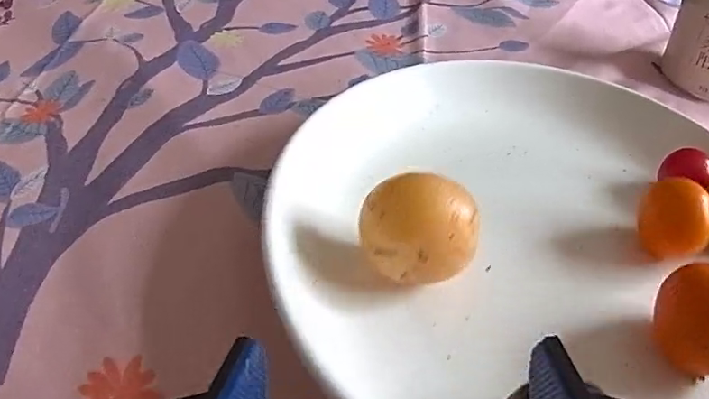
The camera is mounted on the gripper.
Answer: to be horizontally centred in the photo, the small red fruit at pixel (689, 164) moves left.
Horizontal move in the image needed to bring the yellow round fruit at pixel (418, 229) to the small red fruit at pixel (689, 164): right.
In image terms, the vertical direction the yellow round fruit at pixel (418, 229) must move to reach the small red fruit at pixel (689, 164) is up.
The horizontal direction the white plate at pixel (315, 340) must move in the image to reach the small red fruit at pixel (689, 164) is right.
